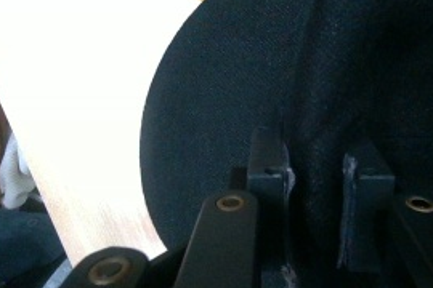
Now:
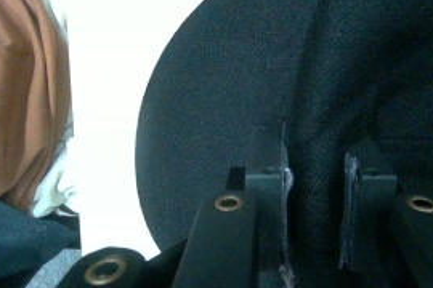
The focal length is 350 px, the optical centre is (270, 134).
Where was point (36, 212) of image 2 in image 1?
[6, 202]
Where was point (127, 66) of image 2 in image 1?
out of view
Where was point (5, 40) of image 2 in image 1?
out of view
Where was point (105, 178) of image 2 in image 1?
[49, 137]
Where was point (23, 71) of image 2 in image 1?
out of view
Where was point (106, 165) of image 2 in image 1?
[45, 122]
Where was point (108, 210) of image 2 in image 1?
[66, 173]
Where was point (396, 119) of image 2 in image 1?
moved
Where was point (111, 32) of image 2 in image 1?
out of view
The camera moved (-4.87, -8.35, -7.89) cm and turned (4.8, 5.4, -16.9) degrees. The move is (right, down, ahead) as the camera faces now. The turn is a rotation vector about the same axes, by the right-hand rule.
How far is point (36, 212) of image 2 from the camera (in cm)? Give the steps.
Same point in image 1: (6, 202)
Lens distortion: small
With the camera's turn undone = (6, 202) rotated by (-4.8, -5.4, 16.9) degrees = (-67, 146)
Parallax in x = -67 − 36 = -103 px
Pixels from centre = -67 − 270 = -337 px
Depth = (focal length × move right − pixels from centre × move ahead) ÷ parallax = (350 × (-4.87) − (-337) × (-7.89)) ÷ (-103) = (-1704.5 − 2658.93) ÷ (-103) = -4363.43 ÷ (-103) = 42.4 cm
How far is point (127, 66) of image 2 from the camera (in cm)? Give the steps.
Same point in image 1: out of view, so can't triangulate
Depth ≈ 37.3 cm
